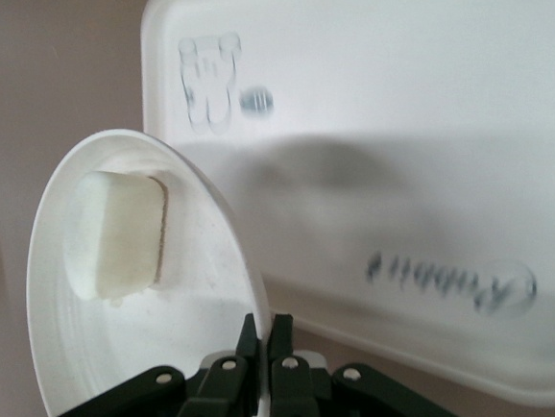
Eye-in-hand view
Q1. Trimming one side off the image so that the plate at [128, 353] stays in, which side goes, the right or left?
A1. right

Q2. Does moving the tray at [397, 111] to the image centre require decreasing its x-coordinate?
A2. yes

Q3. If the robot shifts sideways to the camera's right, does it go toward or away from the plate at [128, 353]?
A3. away from

